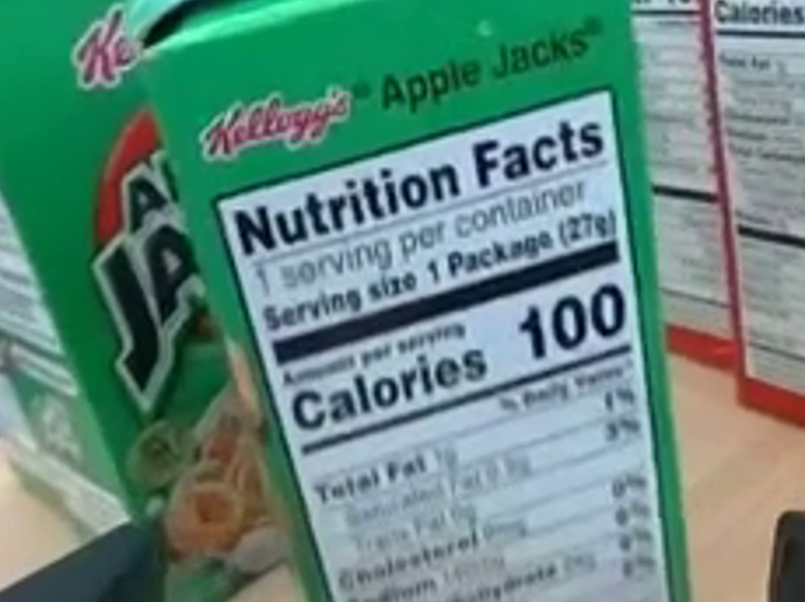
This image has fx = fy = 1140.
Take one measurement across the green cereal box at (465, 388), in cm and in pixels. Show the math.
Physical span ≈ 4.1 cm
Endpoints: (267, 447), (660, 332)
Apparent span = √((660 - 267)² + (447 - 332)²) = 409 px
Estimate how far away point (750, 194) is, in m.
0.223
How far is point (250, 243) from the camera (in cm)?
10.4
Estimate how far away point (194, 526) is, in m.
0.219
